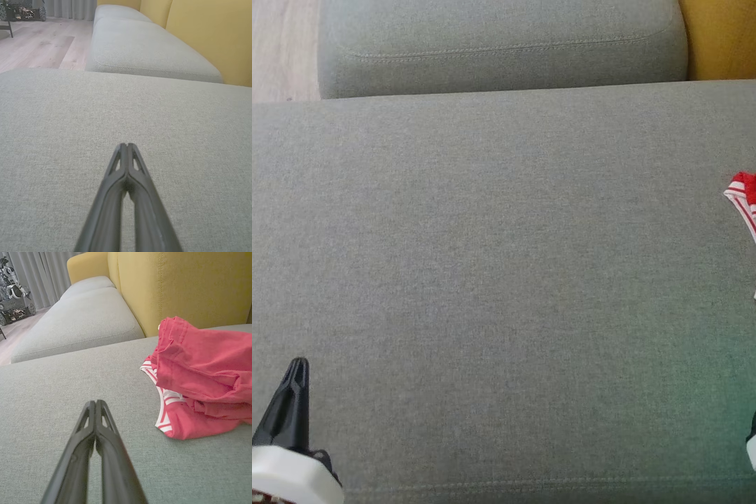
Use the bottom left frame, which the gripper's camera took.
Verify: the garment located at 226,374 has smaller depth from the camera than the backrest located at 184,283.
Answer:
yes
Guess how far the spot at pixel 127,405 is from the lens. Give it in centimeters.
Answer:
26.3 cm or so.
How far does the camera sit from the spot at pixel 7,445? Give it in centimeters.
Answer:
Roughly 22.1 cm.
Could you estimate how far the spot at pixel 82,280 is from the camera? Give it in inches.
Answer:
The camera is 97.1 in from the spot at pixel 82,280.
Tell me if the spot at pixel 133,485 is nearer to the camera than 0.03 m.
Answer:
no
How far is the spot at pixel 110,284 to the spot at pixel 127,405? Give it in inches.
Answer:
About 69.6 in, straight-line.
